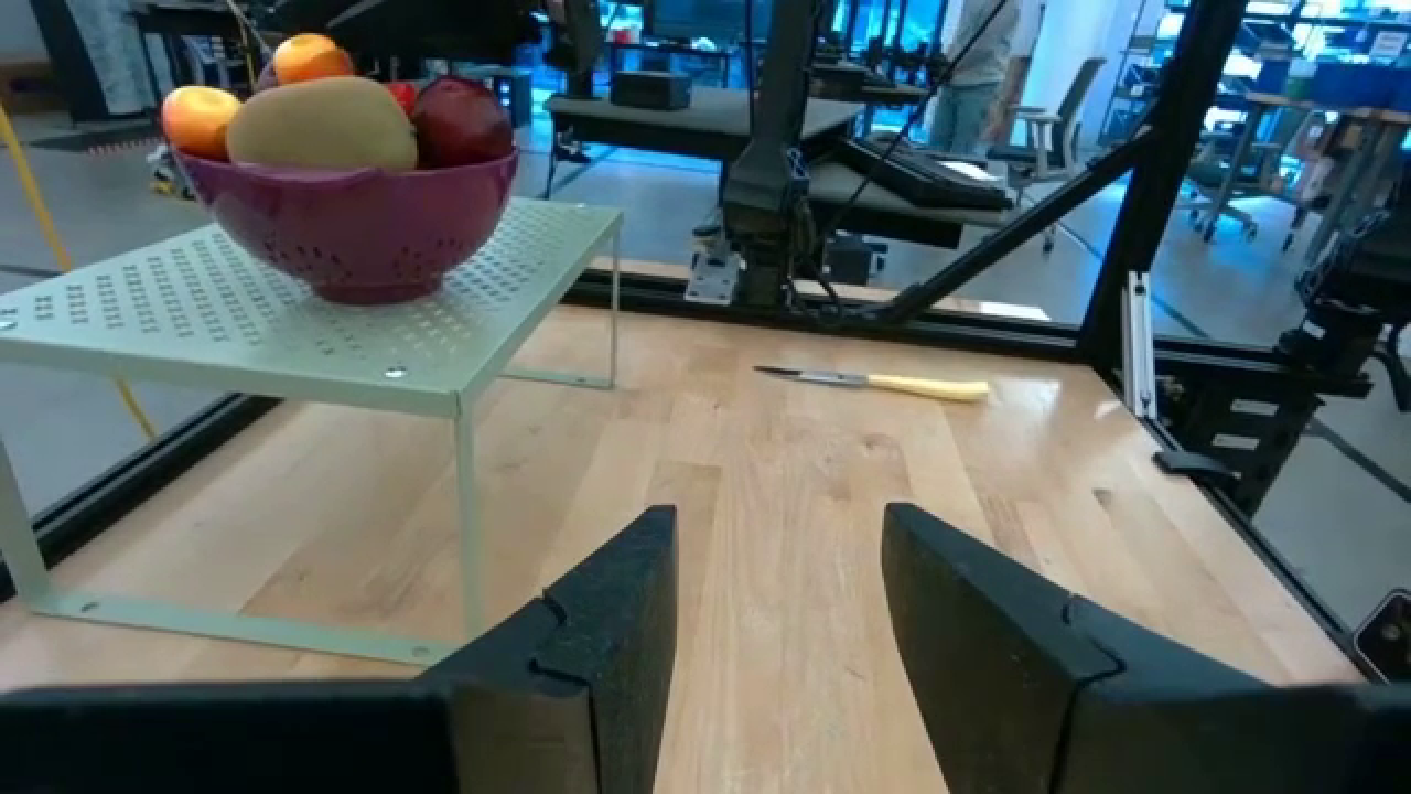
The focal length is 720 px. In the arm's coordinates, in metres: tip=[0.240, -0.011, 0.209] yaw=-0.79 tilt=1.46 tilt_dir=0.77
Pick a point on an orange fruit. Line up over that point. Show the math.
Orange fruit: pixel (199, 109)
Where the gripper would land: below the image
Offset right in the image ≈ -0.222 m
Offset up in the image ≈ 0.220 m
Image right, in the arm's axes = (cos(yaw), sin(yaw)) = (cos(-0.79), sin(-0.79)) = (0.704, -0.710)
Image up, in the arm's axes = (-sin(yaw), cos(yaw)) = (0.710, 0.704)
Move = offset right · image right + offset up · image up = -0.222 · (0.704, -0.710) + 0.220 · (0.710, 0.704) = (0.000, 0.312) m
New position = tip + move = (0.240, -0.011) + (0.000, 0.312) = (0.240, 0.301) m
Distance to move = √(0.000² + 0.312²) = 0.312 m
Lined up already (within 0.02 m)? 0.312 ≥ 0.02, so no
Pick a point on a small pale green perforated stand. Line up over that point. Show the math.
Small pale green perforated stand: pixel (179, 316)
Where the gripper would land: below the image
Offset right in the image ≈ -0.246 m
Offset up in the image ≈ 0.216 m
Image right, in the arm's axes = (cos(yaw), sin(yaw)) = (cos(-0.79), sin(-0.79)) = (0.704, -0.710)
Image up, in the arm's axes = (-sin(yaw), cos(yaw)) = (0.710, 0.704)
Move = offset right · image right + offset up · image up = -0.246 · (0.704, -0.710) + 0.216 · (0.710, 0.704) = (-0.020, 0.327) m
New position = tip + move = (0.240, -0.011) + (-0.020, 0.327) = (0.220, 0.316) m
Distance to move = √((-0.020)² + 0.327²) = 0.328 m
Lined up already (within 0.02 m)? 0.328 ≥ 0.02, so no
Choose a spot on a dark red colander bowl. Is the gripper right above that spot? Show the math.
Dark red colander bowl: pixel (369, 230)
Where the gripper would land: below the image
Offset right in the image ≈ -0.152 m
Offset up in the image ≈ 0.209 m
Image right, in the arm's axes = (cos(yaw), sin(yaw)) = (cos(-0.79), sin(-0.79)) = (0.704, -0.710)
Image up, in the arm's axes = (-sin(yaw), cos(yaw)) = (0.710, 0.704)
Move = offset right · image right + offset up · image up = -0.152 · (0.704, -0.710) + 0.209 · (0.710, 0.704) = (0.041, 0.255) m
New position = tip + move = (0.240, -0.011) + (0.041, 0.255) = (0.281, 0.244) m
Distance to move = √(0.041² + 0.255²) = 0.258 m
Lined up (within 0.02 m)? 0.258 ≥ 0.02, so no
